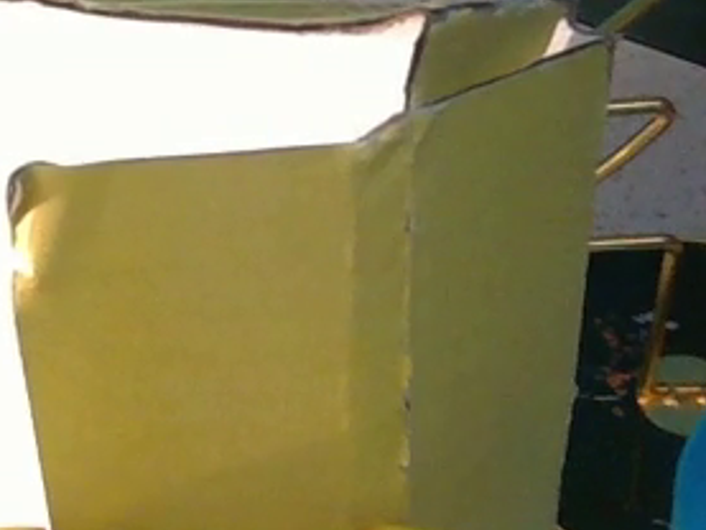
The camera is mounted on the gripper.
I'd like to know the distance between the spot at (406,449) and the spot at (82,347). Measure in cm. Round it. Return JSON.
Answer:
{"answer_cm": 3}
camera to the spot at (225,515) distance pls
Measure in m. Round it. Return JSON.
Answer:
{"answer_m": 0.09}
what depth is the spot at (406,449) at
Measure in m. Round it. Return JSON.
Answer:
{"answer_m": 0.10}
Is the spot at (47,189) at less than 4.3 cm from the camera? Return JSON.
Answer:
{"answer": false}
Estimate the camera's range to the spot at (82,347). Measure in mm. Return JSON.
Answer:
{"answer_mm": 84}
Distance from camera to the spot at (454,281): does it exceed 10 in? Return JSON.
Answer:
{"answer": false}
